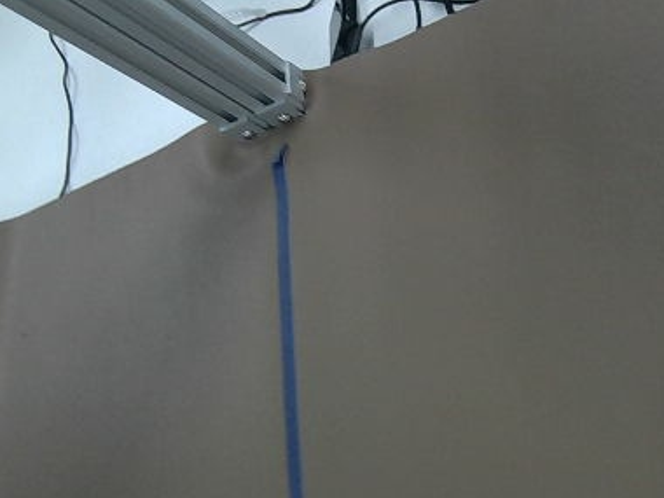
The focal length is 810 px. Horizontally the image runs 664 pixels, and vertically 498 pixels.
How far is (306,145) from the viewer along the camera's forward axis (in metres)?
0.546

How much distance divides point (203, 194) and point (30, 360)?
0.683 ft

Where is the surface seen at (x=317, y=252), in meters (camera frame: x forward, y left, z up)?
(0.517, 0.009, -0.002)

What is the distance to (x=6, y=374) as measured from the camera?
0.683 meters

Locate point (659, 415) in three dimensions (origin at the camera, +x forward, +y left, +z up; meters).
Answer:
(0.366, -0.150, -0.076)

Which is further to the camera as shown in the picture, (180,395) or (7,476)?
(7,476)

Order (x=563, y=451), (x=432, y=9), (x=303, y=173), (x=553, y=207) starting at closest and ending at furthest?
(x=563, y=451), (x=553, y=207), (x=303, y=173), (x=432, y=9)

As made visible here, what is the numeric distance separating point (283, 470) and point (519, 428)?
152 mm

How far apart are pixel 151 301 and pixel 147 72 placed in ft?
0.585

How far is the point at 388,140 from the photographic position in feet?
1.660

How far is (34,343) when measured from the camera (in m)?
0.672

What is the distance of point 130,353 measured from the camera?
598 mm

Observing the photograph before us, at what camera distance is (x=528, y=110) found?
0.451 metres

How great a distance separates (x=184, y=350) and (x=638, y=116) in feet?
1.093

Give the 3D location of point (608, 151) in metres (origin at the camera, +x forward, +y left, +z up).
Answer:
(0.415, -0.145, 0.051)

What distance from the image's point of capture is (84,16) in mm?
447

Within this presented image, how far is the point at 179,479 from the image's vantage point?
1.753 feet

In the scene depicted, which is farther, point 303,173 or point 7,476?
point 7,476

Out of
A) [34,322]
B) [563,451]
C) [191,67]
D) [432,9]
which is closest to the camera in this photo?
[563,451]

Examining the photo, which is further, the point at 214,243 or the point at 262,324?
the point at 214,243

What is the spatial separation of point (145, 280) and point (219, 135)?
121 mm

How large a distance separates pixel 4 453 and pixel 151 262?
19.7 cm

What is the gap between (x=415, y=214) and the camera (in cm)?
47.9
